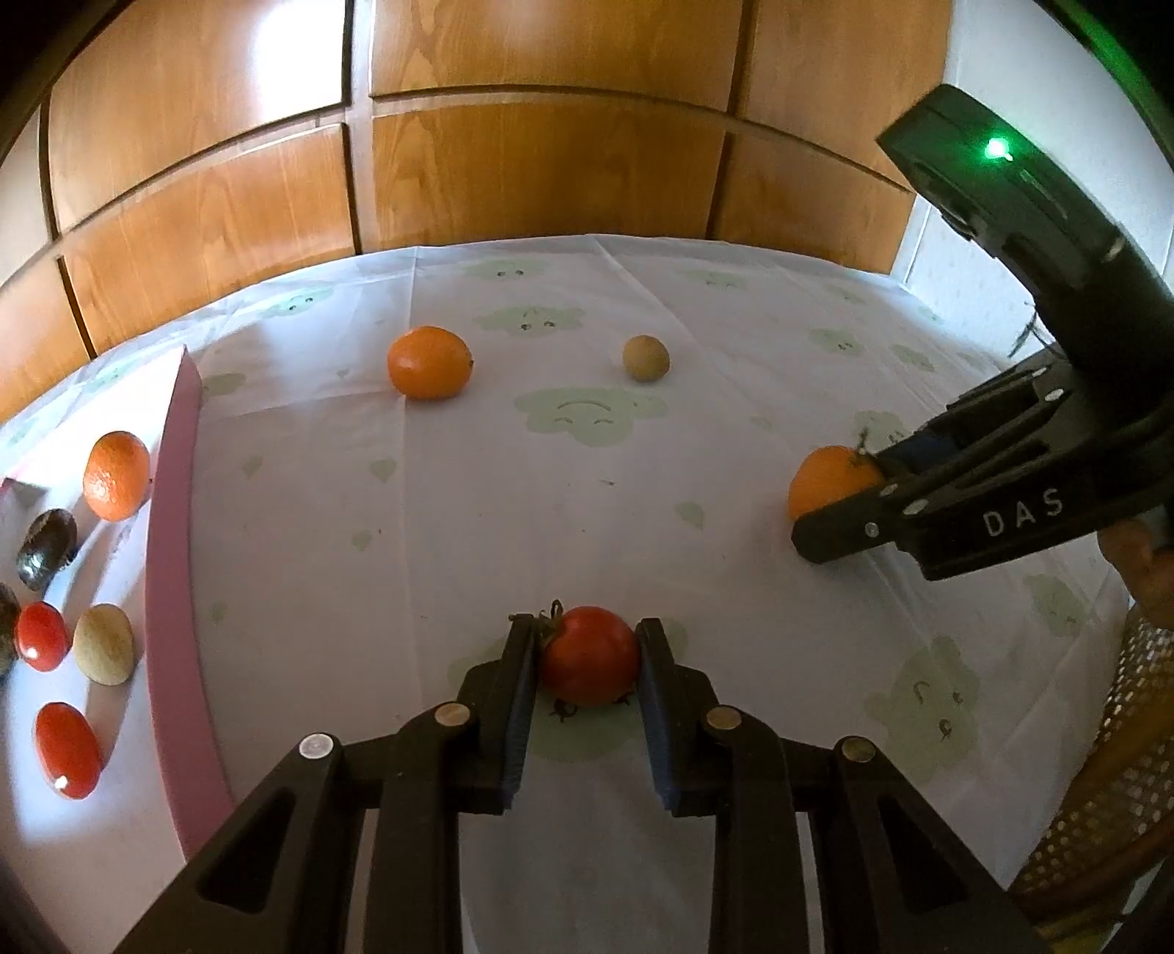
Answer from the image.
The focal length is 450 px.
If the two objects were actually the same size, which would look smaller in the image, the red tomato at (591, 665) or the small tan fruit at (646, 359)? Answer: The small tan fruit
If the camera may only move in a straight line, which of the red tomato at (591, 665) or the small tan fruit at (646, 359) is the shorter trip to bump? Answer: The red tomato
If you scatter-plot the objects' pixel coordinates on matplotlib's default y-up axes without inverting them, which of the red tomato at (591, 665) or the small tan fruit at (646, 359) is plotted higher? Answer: The red tomato
